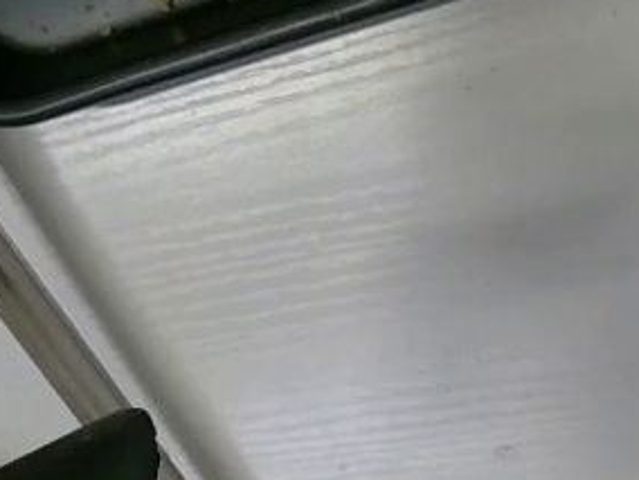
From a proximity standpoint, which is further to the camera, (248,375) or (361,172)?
(248,375)

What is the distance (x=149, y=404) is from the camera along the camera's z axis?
0.261 metres

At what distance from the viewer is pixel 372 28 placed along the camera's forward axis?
0.217m

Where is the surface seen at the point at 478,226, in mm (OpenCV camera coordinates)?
(40, -3, 221)

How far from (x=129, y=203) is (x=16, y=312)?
4.0 centimetres

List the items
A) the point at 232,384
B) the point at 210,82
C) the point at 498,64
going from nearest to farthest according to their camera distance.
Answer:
the point at 498,64 → the point at 210,82 → the point at 232,384

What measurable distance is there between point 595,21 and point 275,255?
3.92 inches

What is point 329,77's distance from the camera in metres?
0.223

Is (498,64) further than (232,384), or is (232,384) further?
(232,384)

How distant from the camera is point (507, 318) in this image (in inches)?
8.85

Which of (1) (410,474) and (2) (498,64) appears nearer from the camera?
(2) (498,64)

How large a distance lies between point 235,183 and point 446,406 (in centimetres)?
8.1

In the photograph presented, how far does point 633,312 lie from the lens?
215 millimetres

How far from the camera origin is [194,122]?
0.772ft

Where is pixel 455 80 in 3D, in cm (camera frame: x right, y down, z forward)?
(3.3, -3.8, 21.4)

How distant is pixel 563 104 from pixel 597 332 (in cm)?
5.8

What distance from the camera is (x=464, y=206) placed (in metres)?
0.221

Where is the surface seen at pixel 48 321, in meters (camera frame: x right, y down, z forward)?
(-0.070, 0.022, 0.241)

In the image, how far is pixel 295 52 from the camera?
0.733ft

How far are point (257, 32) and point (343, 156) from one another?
0.128 ft

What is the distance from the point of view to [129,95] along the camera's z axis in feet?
0.782

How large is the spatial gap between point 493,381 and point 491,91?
75 millimetres

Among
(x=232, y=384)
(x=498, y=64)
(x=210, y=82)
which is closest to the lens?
(x=498, y=64)
